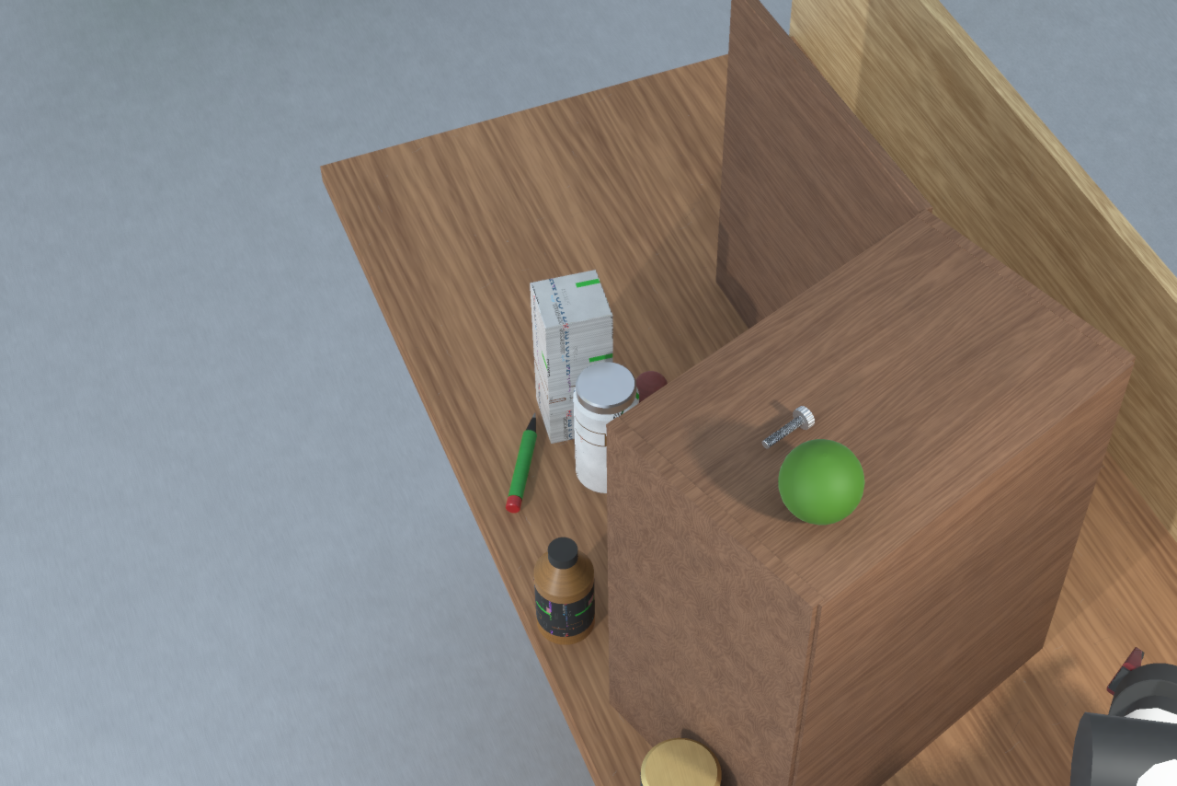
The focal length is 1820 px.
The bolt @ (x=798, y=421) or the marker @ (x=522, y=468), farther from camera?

The marker

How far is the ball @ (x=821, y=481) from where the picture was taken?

Approx. 1.38 meters

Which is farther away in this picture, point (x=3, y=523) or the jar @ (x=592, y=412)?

Point (x=3, y=523)

